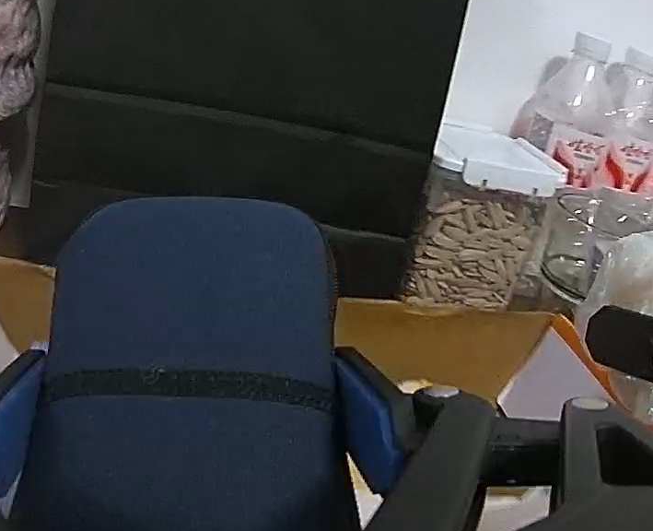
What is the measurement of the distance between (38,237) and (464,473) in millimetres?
406

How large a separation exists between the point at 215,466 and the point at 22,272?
23.4cm

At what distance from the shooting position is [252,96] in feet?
1.381

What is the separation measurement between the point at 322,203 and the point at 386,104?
78mm

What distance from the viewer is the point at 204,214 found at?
13.8 centimetres

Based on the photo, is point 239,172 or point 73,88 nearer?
point 73,88

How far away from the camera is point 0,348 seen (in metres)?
0.308

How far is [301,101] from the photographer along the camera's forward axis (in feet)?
1.400

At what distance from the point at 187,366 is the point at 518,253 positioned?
429 millimetres

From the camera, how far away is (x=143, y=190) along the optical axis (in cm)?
43.2

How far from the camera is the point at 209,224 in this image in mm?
137

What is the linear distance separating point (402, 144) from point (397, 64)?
0.053 metres

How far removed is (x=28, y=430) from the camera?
0.115 m

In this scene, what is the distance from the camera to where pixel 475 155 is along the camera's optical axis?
478mm

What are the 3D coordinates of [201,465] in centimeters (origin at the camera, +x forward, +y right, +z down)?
(11.1, -2.0, 3.4)

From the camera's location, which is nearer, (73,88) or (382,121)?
(73,88)

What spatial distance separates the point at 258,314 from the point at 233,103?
0.316 m

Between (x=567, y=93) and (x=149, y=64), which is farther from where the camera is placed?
(x=567, y=93)

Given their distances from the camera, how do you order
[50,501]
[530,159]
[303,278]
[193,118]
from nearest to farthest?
[50,501], [303,278], [193,118], [530,159]

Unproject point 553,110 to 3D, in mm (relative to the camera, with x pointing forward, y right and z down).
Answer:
(546, 194, -123)

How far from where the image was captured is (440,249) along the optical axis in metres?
0.497

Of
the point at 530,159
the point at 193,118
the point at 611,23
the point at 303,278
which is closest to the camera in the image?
the point at 303,278

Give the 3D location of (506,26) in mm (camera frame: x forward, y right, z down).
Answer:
(542, 157, -194)
